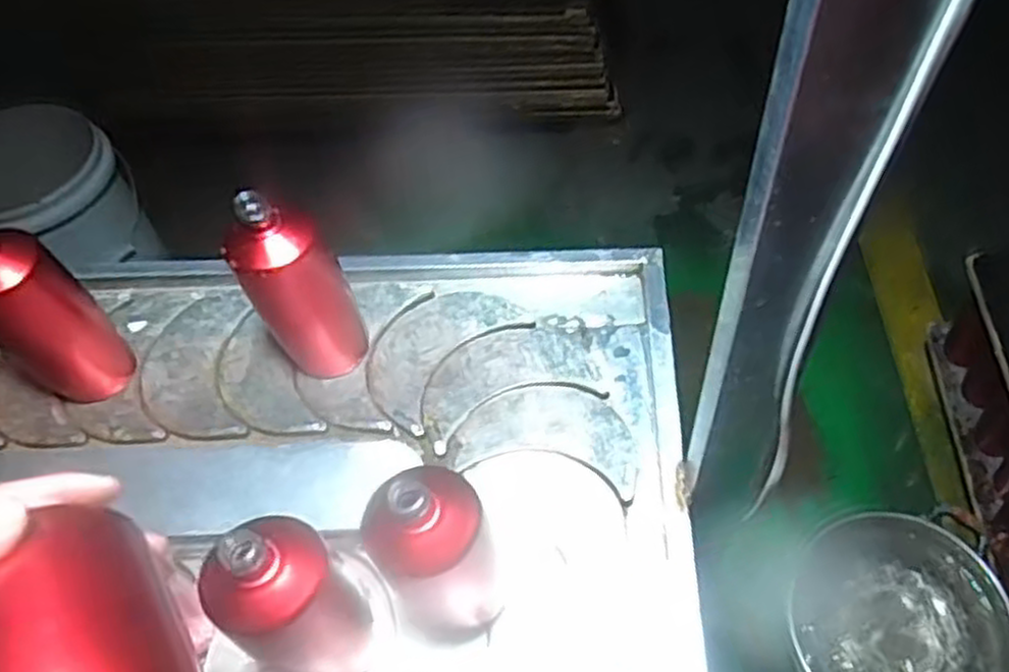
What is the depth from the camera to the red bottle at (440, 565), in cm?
58.4
